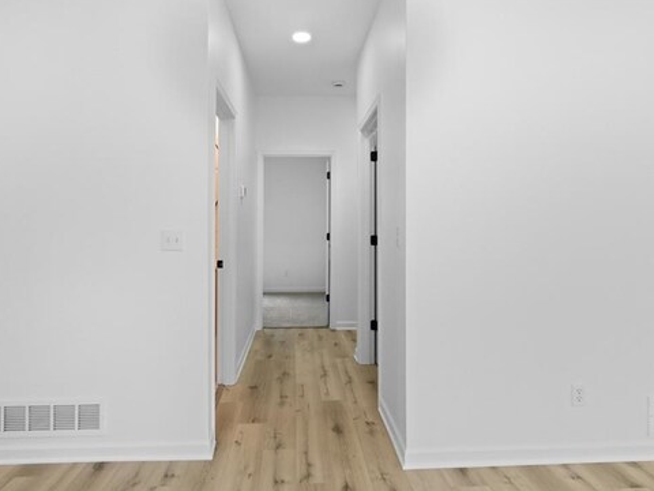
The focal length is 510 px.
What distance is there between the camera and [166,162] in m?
2.49

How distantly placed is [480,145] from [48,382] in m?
2.42

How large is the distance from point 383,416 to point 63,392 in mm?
1780

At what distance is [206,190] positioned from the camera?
8.23 ft

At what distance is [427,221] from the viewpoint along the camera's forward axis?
97.4 inches

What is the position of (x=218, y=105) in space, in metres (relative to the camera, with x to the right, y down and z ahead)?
(-0.72, -0.92, 3.34)

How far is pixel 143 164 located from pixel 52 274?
0.70 m

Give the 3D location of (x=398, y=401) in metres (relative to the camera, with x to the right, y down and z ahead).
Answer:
(0.38, 0.82, 2.68)

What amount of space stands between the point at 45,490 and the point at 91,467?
0.79ft

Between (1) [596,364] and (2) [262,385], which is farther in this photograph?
(2) [262,385]

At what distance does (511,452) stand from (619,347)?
2.47 feet

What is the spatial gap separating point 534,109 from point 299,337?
11.5 feet

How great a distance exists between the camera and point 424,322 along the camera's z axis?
8.14 feet

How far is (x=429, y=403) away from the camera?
2.48 meters

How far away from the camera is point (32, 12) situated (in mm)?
2436

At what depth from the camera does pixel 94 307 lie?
2470 millimetres

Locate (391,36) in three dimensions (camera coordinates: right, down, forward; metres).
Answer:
(0.36, -1.17, 2.85)

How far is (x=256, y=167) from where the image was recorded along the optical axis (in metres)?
5.40

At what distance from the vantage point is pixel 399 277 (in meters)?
2.66

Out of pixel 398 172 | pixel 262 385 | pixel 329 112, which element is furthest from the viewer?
pixel 329 112

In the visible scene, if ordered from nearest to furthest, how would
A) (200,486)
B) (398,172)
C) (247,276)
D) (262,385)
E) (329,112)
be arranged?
1. (200,486)
2. (398,172)
3. (262,385)
4. (247,276)
5. (329,112)

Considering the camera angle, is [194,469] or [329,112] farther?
[329,112]

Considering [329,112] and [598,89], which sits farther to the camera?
[329,112]
